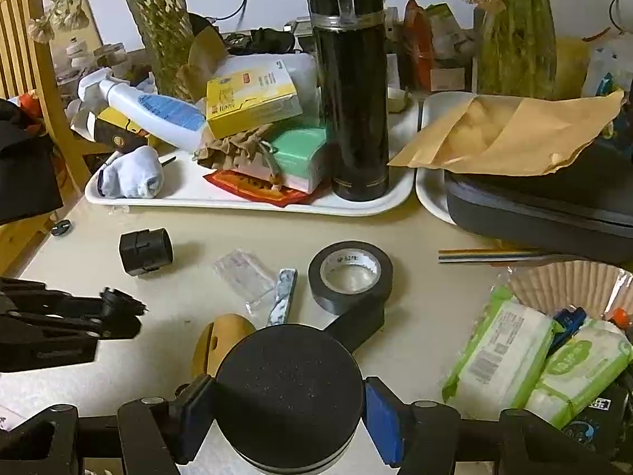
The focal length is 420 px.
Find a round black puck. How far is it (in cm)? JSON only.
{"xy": [289, 394], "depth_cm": 12.7}
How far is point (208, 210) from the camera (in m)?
0.46
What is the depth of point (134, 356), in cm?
34.9
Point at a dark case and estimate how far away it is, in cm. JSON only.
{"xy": [550, 200], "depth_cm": 28.0}
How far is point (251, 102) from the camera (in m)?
0.40
